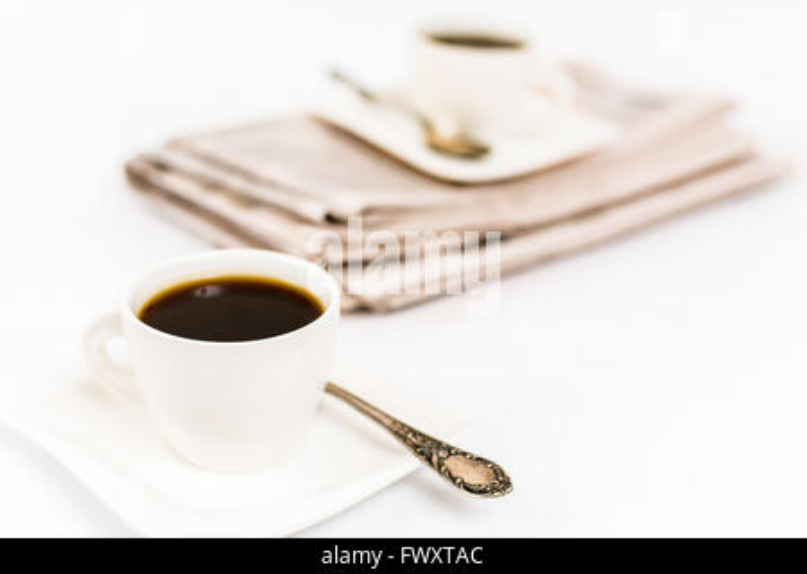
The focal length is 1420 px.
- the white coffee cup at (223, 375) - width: 7.9 cm.
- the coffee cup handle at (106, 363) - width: 1.5 cm.
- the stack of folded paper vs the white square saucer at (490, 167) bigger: The stack of folded paper.
